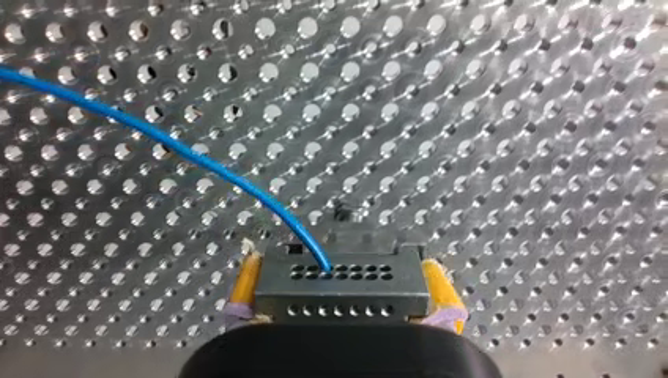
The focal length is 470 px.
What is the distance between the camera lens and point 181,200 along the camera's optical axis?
0.870 ft

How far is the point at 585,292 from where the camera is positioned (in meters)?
0.286

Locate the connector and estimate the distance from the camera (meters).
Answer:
[342, 300], 0.125 meters

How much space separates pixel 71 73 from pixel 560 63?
0.783 feet

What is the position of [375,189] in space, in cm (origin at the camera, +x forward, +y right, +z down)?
(26.0, 2.2, -0.7)

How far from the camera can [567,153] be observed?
249 mm

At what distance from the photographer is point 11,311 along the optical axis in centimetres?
30.1

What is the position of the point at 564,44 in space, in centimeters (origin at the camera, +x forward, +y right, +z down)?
(22.5, 10.8, -7.4)

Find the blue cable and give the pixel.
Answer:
(196, 161)

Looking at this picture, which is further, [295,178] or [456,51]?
[295,178]

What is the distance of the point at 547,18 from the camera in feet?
0.722

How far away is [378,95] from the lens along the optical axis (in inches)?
9.35

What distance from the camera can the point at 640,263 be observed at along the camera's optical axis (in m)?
0.277

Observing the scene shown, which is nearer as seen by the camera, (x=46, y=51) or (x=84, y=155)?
(x=46, y=51)

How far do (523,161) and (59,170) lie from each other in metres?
0.250

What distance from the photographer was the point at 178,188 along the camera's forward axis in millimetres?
262

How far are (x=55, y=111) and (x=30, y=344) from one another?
0.169m

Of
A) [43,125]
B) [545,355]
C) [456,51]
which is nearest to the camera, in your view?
[456,51]

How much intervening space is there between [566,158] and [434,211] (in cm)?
7.3
